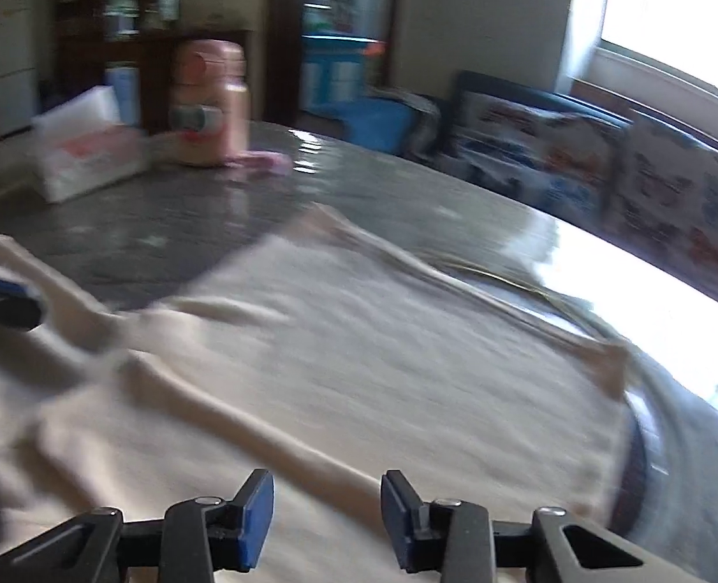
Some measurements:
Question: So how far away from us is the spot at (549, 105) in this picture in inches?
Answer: 64.4 in

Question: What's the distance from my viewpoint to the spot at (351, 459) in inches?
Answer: 8.3 in

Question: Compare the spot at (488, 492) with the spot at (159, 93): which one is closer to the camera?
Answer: The spot at (488, 492)

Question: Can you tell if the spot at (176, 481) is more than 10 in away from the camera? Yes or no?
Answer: No

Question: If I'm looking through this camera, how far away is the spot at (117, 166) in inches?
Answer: 18.8 in

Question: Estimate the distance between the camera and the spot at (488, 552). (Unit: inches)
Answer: 2.7 in

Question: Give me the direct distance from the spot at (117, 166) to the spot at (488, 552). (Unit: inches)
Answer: 21.2 in

